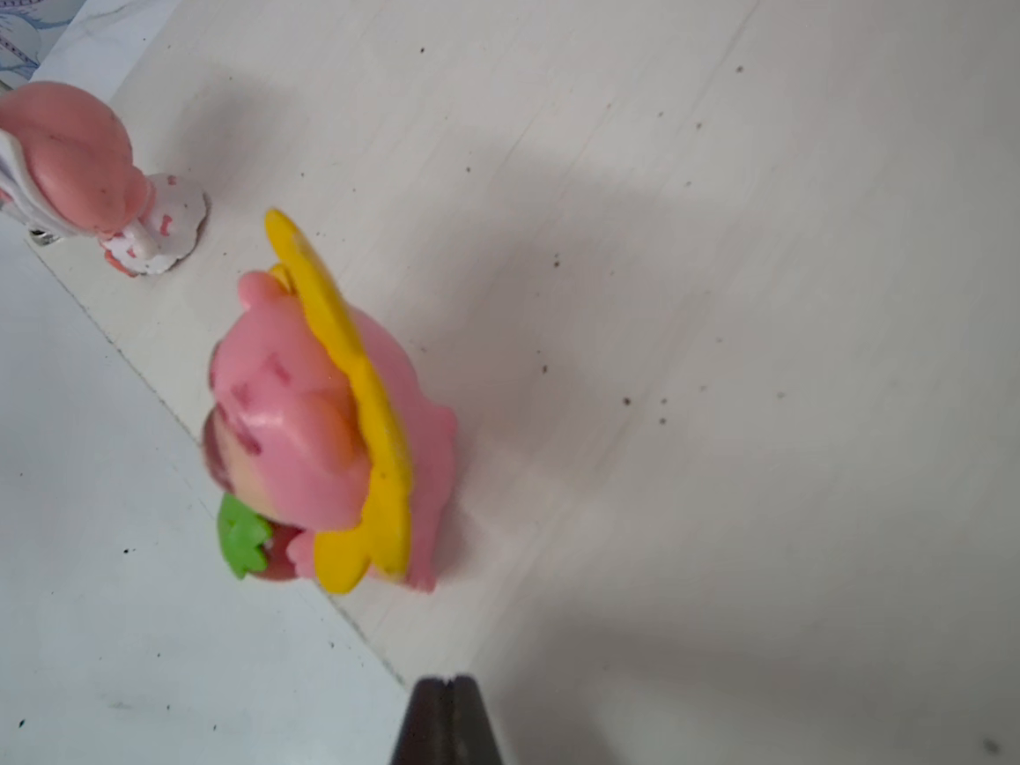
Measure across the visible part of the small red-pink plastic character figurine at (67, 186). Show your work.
Actual size ≈ 3.7 cm
Opposite edges: (45, 233), (106, 104)
Apparent size = √((106 - 45)² + (233 - 104)²) = 143 px
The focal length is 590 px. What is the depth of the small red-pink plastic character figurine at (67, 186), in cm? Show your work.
Distance from the camera = focal length × actual size / apparent size = 590 × 3.7 / 143 = 15.3 cm
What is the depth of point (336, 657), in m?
0.192
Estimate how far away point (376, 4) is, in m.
0.190
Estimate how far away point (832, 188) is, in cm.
10.7
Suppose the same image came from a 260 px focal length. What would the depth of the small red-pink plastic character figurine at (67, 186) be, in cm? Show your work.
Distance from the camera = focal length × actual size / apparent size = 260 × 3.7 / 143 = 6.7 cm
